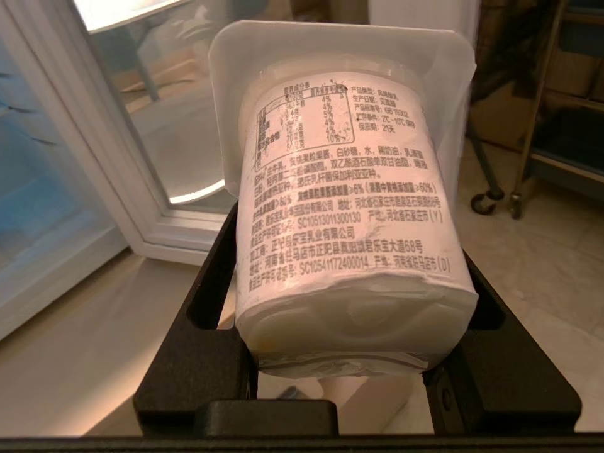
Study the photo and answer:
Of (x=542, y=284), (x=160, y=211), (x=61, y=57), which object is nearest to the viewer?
(x=61, y=57)

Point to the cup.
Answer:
(346, 207)

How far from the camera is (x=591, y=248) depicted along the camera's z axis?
1594 millimetres

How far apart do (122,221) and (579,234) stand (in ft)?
5.810

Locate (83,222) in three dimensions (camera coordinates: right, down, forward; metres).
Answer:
(-0.282, -0.005, 0.524)

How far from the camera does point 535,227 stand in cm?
170.5

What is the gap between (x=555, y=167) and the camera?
1.574 meters

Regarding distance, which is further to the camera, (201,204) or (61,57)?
(201,204)

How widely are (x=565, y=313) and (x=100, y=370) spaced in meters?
1.504

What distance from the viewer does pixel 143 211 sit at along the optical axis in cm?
47.6

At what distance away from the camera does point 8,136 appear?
1.769 ft

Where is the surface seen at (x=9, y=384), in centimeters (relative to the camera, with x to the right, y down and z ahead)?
(-30.9, 16.7, 42.4)

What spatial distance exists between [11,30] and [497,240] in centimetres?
171.9

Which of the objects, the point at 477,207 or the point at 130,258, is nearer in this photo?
the point at 130,258

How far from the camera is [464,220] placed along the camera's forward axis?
5.812 ft

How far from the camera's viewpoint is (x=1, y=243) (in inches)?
20.13

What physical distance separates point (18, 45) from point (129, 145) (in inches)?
4.99

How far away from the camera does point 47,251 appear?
1.623 feet
